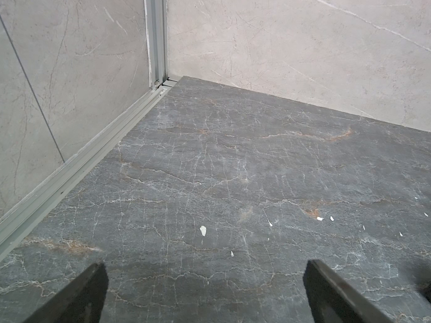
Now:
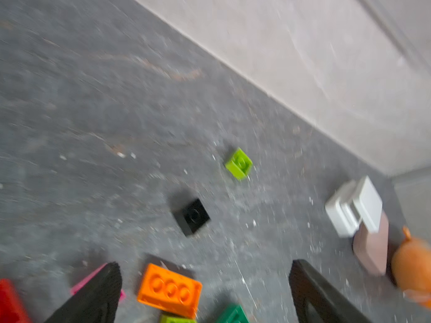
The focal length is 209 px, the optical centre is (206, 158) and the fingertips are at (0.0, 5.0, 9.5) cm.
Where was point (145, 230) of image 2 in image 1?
[396, 317]
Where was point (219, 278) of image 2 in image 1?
out of view
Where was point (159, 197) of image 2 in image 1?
[387, 268]
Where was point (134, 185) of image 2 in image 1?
[350, 253]
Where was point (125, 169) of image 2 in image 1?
[331, 234]
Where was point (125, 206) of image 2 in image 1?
[354, 280]
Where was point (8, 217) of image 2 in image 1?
[247, 286]
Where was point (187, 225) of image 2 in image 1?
out of view
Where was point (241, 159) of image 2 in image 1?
out of view
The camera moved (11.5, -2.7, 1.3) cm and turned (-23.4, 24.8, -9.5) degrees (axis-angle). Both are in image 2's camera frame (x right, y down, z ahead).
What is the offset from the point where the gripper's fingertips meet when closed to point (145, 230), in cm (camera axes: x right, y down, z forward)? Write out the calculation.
In image 1: (396, 317)
Lens distortion: small
Corrected for the turn = (396, 317) rotated by (23.4, -24.8, 9.5) degrees = (242, 205)
Parallax in x = 242 - 145 = 97 px
Pixels from centre = 242 - 206 = 36 px
Depth = (focal length * move right - pixels from centre * move ahead) / parallax = (209 * 11.5 - 36 * 1.3) / 97 = (2403.5 - 46.8) / 97 = 2356.7 / 97 = 24.3 cm
Right of the camera ~ -7.1 cm
Down from the camera ~ 7.9 cm
From the fingertips = (right, down, depth) - fingertips = (-7.1, 7.9, 24.3) - (0.0, 5.0, 9.5) = (-7.1, 2.9, 14.8) cm
Between the fingers? no
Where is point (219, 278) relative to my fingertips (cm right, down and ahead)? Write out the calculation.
In image 1: out of view, so can't triangulate
Depth ~ 26.0 cm
Right of the camera ~ 1.6 cm
Down from the camera ~ 14.0 cm
From the fingertips = (right, down, depth) - fingertips = (1.6, 14.0, 26.0) - (0.0, 5.0, 9.5) = (1.6, 9.0, 16.5) cm
Between the fingers? no
